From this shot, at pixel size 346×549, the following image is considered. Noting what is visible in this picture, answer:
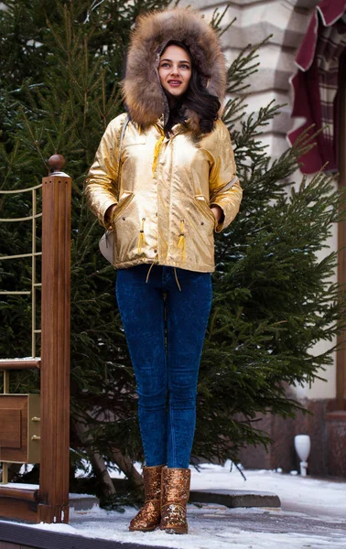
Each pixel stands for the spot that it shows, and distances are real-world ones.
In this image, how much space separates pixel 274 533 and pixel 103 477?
2.50m

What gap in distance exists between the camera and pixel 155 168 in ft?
20.2

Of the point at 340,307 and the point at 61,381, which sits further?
the point at 340,307

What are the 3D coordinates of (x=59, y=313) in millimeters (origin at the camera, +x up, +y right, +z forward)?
(-149, -437, 6435)

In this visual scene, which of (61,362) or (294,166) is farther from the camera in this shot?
(294,166)

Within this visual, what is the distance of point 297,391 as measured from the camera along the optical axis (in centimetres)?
1430

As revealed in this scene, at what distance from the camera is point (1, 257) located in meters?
7.32

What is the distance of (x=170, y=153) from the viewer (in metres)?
6.22

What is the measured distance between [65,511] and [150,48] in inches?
70.4

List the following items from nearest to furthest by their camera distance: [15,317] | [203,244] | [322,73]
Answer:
1. [203,244]
2. [15,317]
3. [322,73]

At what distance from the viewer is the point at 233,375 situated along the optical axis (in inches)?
319

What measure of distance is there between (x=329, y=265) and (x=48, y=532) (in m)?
3.57

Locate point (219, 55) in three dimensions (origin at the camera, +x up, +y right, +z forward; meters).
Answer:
(0.85, 0.18, 6.53)

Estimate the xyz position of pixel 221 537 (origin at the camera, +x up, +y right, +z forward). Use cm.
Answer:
(-97, 18, 619)

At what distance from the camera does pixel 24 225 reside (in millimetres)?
8328

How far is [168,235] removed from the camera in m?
6.06

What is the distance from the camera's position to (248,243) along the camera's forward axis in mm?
8491

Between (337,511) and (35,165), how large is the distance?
9.59ft

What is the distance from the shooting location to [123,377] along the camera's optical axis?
8588 mm

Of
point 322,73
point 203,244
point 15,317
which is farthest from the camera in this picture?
point 322,73

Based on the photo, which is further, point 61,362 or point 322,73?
point 322,73

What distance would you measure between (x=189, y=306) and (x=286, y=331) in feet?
8.88

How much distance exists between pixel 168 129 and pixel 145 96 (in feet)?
0.52
